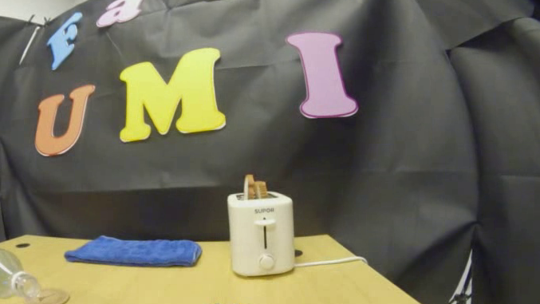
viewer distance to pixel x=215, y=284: 395 mm
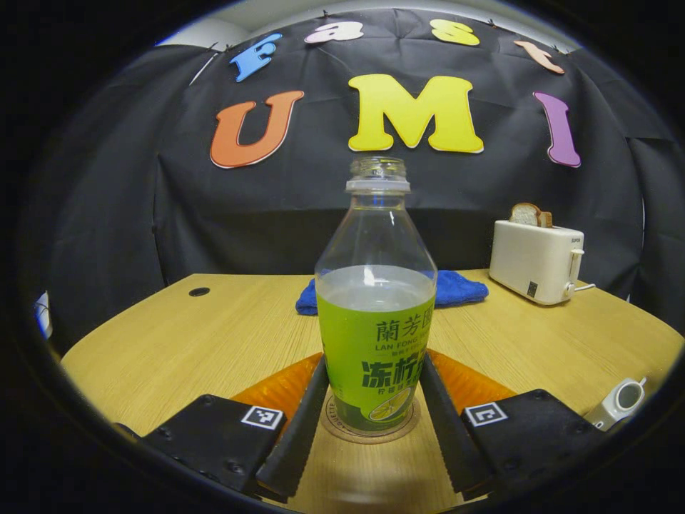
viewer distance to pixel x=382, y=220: 98 mm
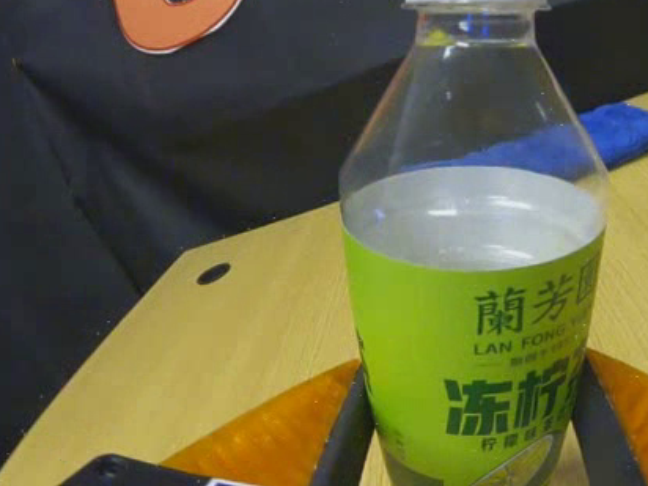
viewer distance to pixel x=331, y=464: 102 mm
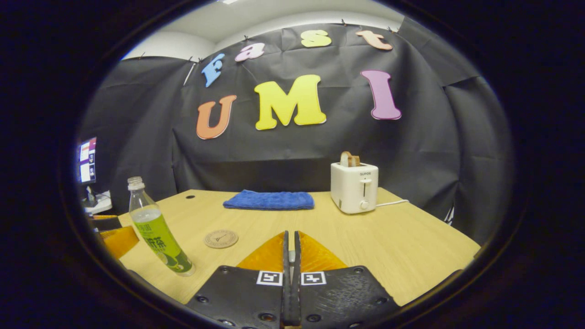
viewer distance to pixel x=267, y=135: 698 mm
